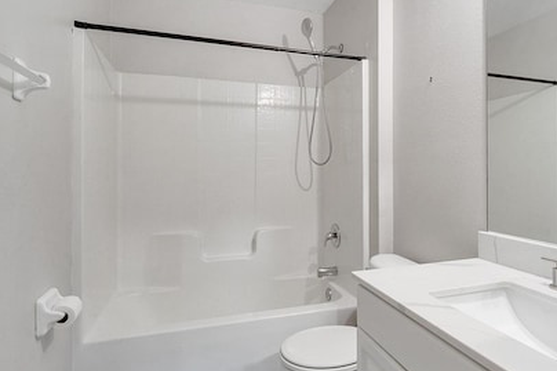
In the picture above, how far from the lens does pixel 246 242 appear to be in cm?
261

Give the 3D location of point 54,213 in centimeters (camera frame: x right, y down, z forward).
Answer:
(-83, 10, 146)

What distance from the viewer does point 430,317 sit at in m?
0.71

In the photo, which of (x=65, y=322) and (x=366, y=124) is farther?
(x=366, y=124)

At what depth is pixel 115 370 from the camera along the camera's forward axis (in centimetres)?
169

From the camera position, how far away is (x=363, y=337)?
1015 millimetres

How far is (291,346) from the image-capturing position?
1.46 meters

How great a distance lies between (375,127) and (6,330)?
166 centimetres

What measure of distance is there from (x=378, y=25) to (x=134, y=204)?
1920 millimetres

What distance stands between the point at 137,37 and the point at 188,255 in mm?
1531

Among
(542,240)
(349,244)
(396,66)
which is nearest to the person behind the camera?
(542,240)

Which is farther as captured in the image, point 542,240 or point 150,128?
point 150,128

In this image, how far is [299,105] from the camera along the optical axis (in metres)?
2.64

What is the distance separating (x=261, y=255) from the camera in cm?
256

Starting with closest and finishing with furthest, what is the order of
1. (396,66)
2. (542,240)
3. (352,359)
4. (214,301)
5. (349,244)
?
1. (542,240)
2. (352,359)
3. (396,66)
4. (349,244)
5. (214,301)

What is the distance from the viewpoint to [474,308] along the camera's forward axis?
2.93 ft

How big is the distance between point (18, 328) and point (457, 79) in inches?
68.7

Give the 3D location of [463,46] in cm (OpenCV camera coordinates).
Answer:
(75, -56, 125)

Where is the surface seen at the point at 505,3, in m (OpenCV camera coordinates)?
(0.81, -0.65, 1.08)

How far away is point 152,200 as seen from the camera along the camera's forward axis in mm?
2486

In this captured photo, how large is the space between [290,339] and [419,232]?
77 centimetres

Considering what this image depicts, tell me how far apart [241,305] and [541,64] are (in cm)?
223

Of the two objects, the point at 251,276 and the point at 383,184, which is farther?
the point at 251,276
